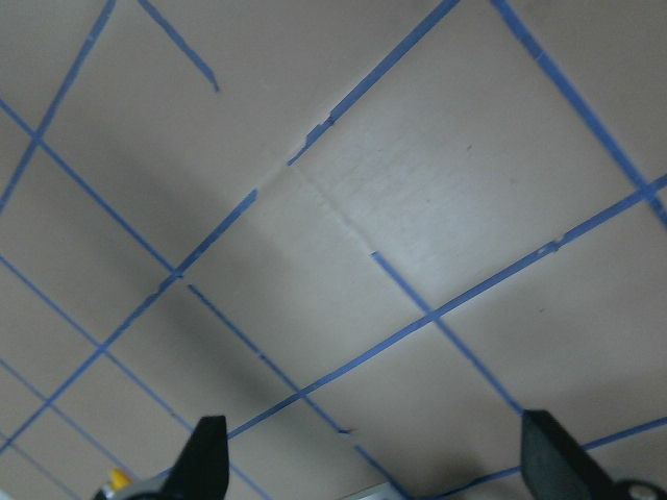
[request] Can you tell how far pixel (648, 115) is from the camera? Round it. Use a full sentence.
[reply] The distance between the lens and pixel (648, 115) is 0.40 m.
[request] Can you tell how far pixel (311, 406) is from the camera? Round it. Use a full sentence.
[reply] The distance between the lens and pixel (311, 406) is 0.69 m.
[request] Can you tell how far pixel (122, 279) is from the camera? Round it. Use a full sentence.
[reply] The distance between the lens and pixel (122, 279) is 0.68 m.
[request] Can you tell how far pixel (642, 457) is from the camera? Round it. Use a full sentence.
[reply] The distance between the lens and pixel (642, 457) is 0.56 m.
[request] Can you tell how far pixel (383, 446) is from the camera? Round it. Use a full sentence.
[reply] The distance between the lens and pixel (383, 446) is 0.68 m.
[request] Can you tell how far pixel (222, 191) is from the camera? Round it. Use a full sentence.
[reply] The distance between the lens and pixel (222, 191) is 0.56 m.
